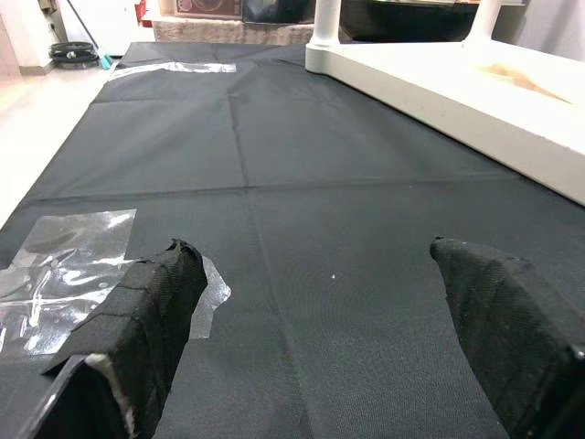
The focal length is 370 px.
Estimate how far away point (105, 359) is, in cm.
5.9
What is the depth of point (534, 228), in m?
0.258
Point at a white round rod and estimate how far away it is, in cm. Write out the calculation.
Location: (325, 31)
Endpoints: (314, 22), (338, 23)
Size in the image = √((338 − 314)² + (23 − 22)²) = 24 px
Actual size ≈ 3.6 cm
Distance from the camera = focal length × actual size ÷ size in the image = 370 × 3.6 ÷ 24 = 55.5 cm
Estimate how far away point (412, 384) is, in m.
0.153
